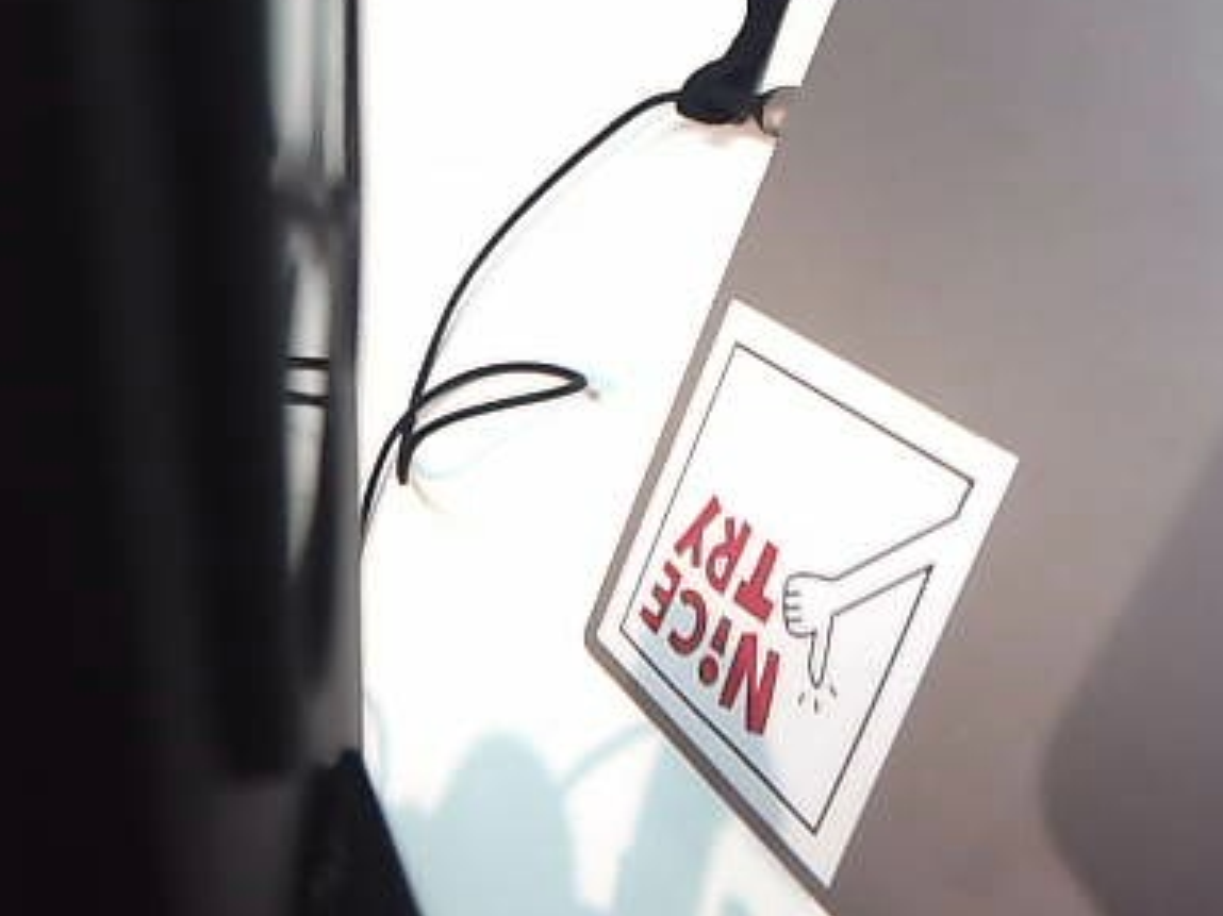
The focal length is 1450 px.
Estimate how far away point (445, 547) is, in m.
0.472
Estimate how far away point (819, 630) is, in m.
0.297
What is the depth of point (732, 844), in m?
0.331
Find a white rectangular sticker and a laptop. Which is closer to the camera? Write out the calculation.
White rectangular sticker: at (796, 560), depth ≈ 30.8 cm
Laptop: at (1001, 585), depth ≈ 26.2 cm
Depths: 26.2 < 30.8
Closer to the camera: laptop
